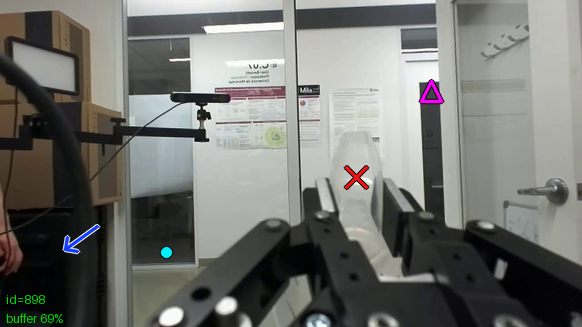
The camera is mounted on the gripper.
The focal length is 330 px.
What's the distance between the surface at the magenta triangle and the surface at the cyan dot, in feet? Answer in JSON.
{"value_ft": 9}
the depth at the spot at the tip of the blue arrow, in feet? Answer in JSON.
{"value_ft": 5}
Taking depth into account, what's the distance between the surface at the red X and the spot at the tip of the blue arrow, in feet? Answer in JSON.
{"value_ft": 6}
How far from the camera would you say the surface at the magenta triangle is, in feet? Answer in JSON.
{"value_ft": 9}
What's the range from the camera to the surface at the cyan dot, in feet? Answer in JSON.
{"value_ft": 10}
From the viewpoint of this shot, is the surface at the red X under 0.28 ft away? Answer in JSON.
{"value": false}
